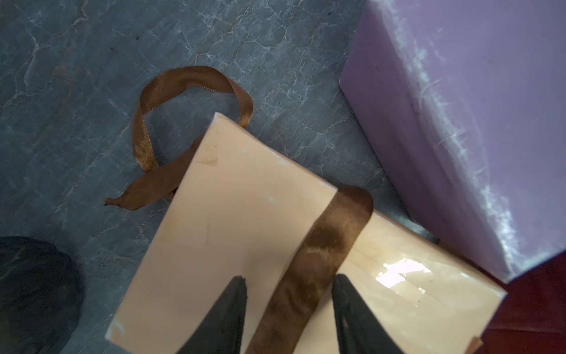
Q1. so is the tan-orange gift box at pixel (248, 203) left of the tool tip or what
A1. Yes.

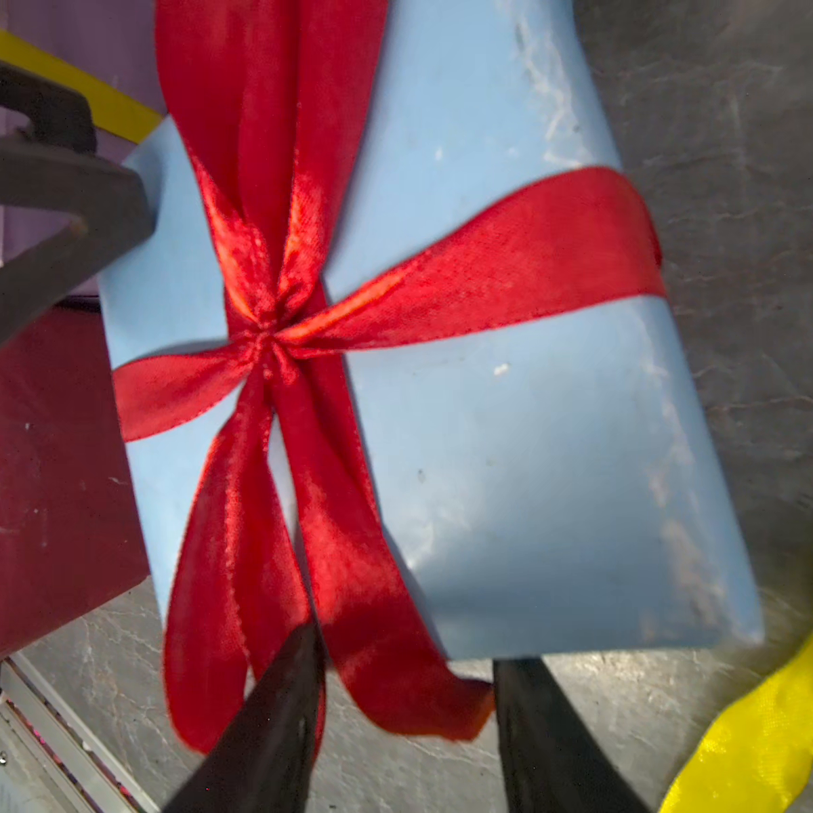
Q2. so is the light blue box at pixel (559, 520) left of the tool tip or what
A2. No.

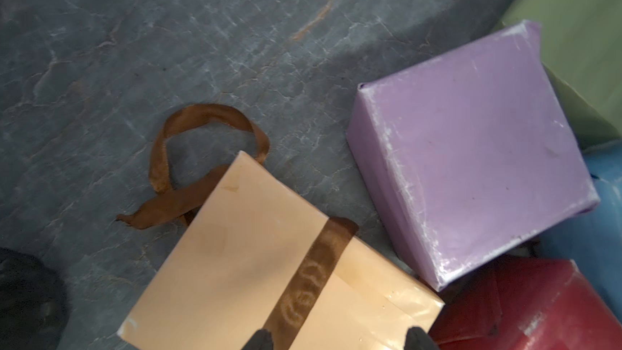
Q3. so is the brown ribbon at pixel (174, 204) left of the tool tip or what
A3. Yes.

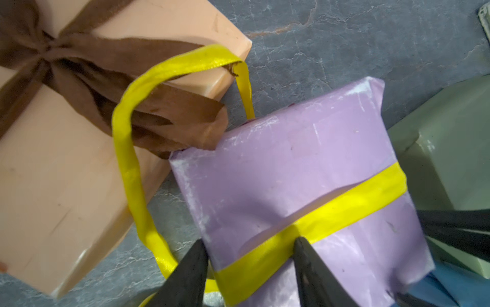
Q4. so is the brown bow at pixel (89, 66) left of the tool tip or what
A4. Yes.

